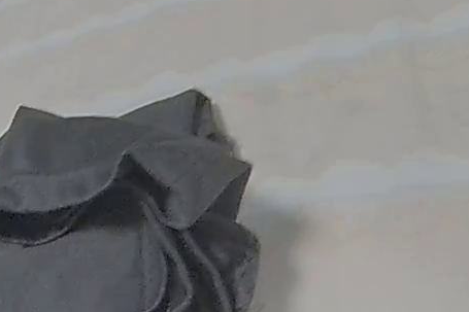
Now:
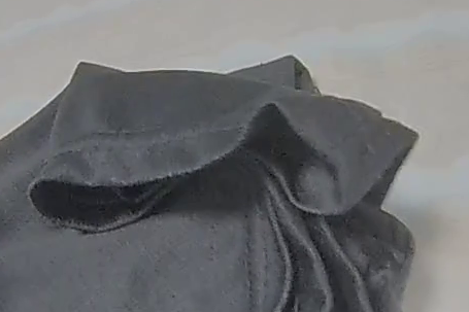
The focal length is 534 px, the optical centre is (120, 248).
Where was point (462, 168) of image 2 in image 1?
[329, 177]
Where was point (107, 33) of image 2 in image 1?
[54, 67]
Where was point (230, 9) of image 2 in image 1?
[155, 43]
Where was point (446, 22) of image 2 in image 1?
[333, 46]
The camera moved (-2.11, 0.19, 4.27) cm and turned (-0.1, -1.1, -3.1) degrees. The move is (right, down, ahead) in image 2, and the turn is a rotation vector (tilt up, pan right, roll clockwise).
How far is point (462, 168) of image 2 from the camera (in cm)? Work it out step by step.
In image 1: (329, 177)
Lens distortion: too large to triangulate
Depth: about 14.5 cm
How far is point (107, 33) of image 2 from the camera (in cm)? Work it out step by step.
In image 1: (54, 67)
Lens distortion: too large to triangulate
Depth: about 26.5 cm
